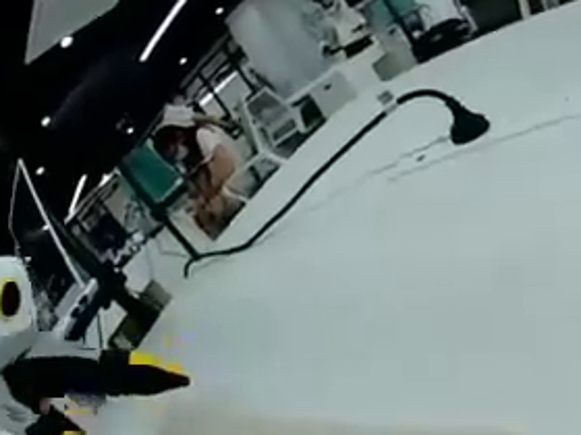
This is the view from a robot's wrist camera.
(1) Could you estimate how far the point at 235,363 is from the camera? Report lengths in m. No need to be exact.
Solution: 0.35
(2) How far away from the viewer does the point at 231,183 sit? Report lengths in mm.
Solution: 2479
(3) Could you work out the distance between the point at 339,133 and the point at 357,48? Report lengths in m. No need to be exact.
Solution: 4.00
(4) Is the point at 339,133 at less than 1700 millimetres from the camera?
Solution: yes
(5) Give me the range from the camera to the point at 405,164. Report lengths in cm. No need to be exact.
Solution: 43
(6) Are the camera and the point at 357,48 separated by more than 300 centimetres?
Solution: yes
